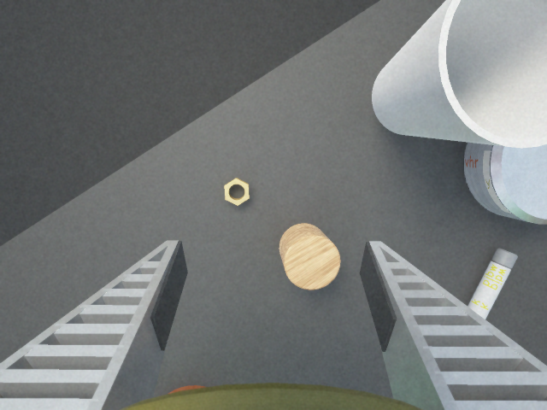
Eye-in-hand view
- Relative to the fingertips, is the marker or the cup nearer?
1) the marker
2) the cup
- 2) the cup
- Before grasping the nut, does the gripper need to go left?
1) No
2) Yes
- 2) Yes
- How far forward until the jaws are level with the nut?
1) 0.051 metres
2) 0.099 metres
- 2) 0.099 metres
- distance left right from fingers to the can near (508, 180)?
1) 0.146 metres to the left
2) 0.146 metres to the right
- 2) 0.146 metres to the right
- By how much, and which way, is the cylinder near (308, 256) off to the side of the gripper?
1) 0.021 metres to the right
2) 0.021 metres to the left
- 1) 0.021 metres to the right
- gripper has to go left to reach the spot at pixel (216, 144)?
1) No
2) Yes
- 2) Yes
